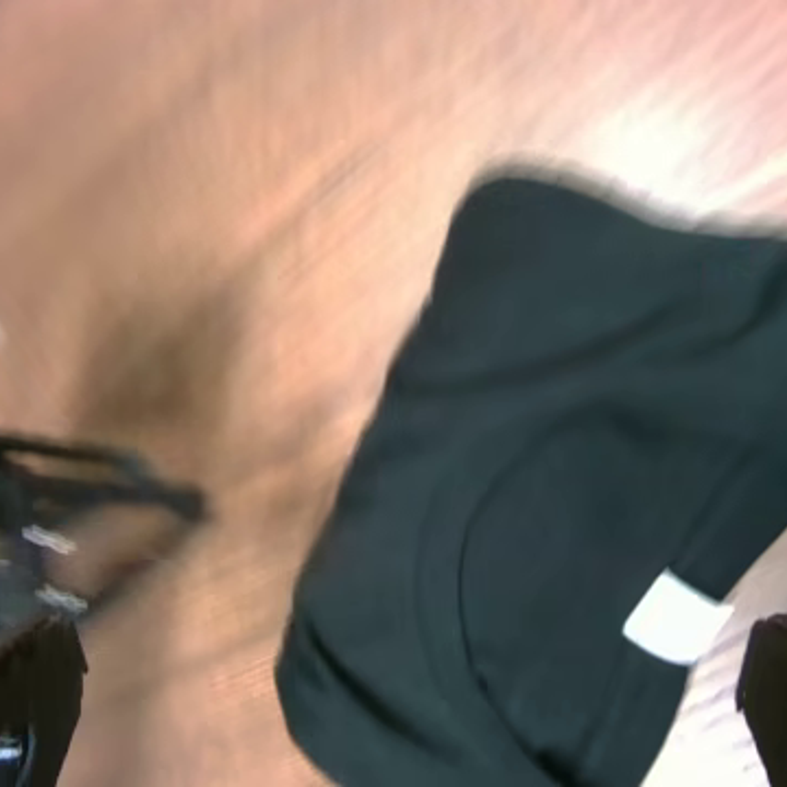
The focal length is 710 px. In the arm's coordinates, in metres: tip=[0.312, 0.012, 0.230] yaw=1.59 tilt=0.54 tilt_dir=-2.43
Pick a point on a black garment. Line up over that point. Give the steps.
Black garment: at (584, 457)
Spot straight below the gripper: (599, 465)
Gap right in the image ~ -0.006 m
Gap up in the image ~ 0.003 m
Image right, in the arm's axes = (cos(yaw), sin(yaw)) = (cos(1.59), sin(1.59)) = (-0.019, 1.000)
Image up, in the arm's axes = (-sin(yaw), cos(yaw)) = (-1.000, -0.019)
Move = gap right * image right + gap up * image up = -0.006 * (-0.019, 1.000) + 0.003 * (-1.000, -0.019) = (-0.003, -0.006) m
Goal = tip + move = (0.312, 0.012) + (-0.003, -0.006) = (0.309, 0.006) m
Distance to move = sqrt((-0.003)**2 + (-0.006)**2) = 0.007 m
Lined up already (within 0.02 m)? 0.007 < 0.02, so yes
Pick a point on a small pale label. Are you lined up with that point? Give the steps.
Small pale label: at (676, 619)
Spot straight below the gripper: (599, 465)
Gap right in the image ~ 0.031 m
Gap up in the image ~ -0.062 m
Image right, in the arm's axes = (cos(yaw), sin(yaw)) = (cos(1.59), sin(1.59)) = (-0.019, 1.000)
Image up, in the arm's axes = (-sin(yaw), cos(yaw)) = (-1.000, -0.019)
Move = gap right * image right + gap up * image up = 0.031 * (-0.019, 1.000) + (-0.062) * (-1.000, -0.019) = (0.061, 0.032) m
Goal = tip + move = (0.312, 0.012) + (0.061, 0.032) = (0.373, 0.044) m
Distance to move = sqrt(0.061**2 + 0.032**2) = 0.069 m
Lined up (within 0.02 m)? 0.069 >= 0.02, so no
